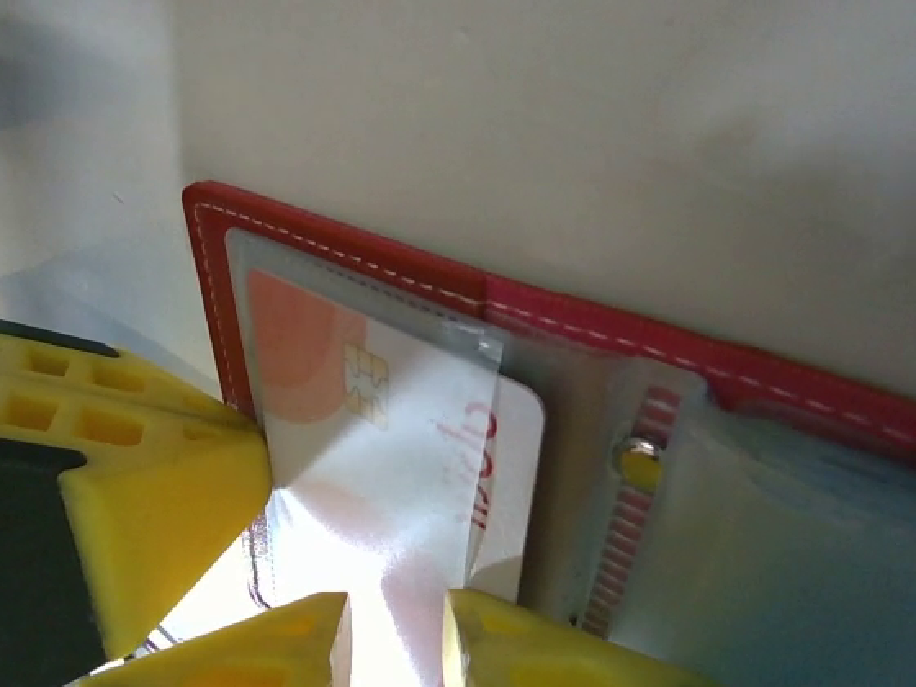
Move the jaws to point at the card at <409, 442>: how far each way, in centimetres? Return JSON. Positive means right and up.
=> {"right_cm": 0.1, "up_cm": 2.7}
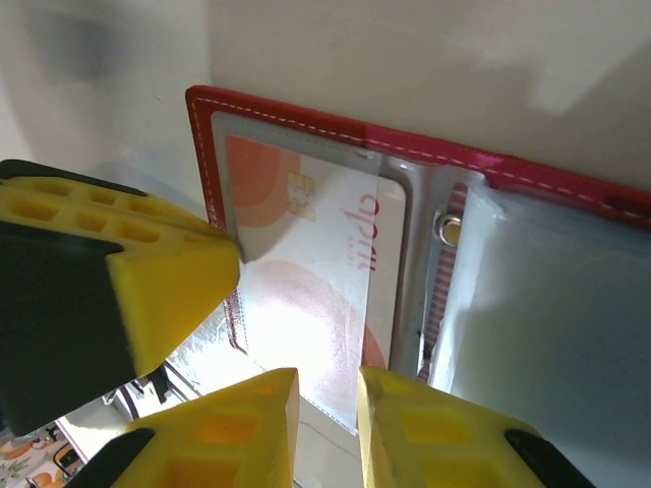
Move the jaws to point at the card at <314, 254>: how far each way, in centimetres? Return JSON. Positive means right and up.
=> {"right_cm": -0.4, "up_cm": 2.4}
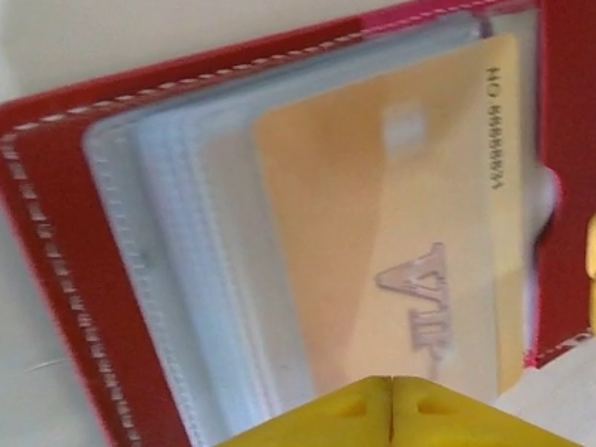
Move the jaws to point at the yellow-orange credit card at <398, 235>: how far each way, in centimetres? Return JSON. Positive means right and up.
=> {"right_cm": 0.1, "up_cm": 1.9}
